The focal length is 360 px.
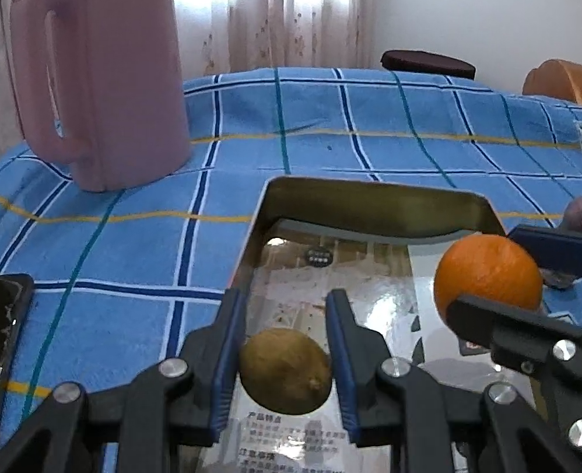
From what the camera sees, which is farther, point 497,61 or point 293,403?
point 497,61

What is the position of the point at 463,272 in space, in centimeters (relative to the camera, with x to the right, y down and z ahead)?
(6.4, 1.4, 12.2)

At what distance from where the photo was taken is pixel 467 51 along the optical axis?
2.04 metres

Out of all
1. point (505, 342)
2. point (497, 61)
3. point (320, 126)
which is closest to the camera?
point (505, 342)

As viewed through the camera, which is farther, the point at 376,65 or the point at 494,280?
the point at 376,65

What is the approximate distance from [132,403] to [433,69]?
2.16 m

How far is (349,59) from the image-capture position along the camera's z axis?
6.672 ft

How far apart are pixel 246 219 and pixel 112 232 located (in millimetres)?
106

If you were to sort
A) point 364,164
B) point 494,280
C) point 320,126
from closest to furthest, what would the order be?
1. point 494,280
2. point 364,164
3. point 320,126

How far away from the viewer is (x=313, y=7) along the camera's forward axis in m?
1.59

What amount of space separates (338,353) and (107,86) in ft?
0.92

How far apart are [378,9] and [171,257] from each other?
2634mm

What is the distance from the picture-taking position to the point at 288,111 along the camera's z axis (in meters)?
0.40

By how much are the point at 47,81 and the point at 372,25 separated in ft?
8.30

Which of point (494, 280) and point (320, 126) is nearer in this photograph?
point (494, 280)

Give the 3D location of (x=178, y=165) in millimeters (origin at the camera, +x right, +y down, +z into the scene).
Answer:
(-112, -70, 340)

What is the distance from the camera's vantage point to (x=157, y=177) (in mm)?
322

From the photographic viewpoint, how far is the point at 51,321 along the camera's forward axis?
179 mm

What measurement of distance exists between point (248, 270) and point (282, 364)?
10.1 centimetres

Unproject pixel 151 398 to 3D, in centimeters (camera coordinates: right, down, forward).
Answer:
(-3.0, 3.6, 6.8)

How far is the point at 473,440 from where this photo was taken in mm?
66

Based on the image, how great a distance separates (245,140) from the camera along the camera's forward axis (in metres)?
0.38

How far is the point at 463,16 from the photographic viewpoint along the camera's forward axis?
191.9cm
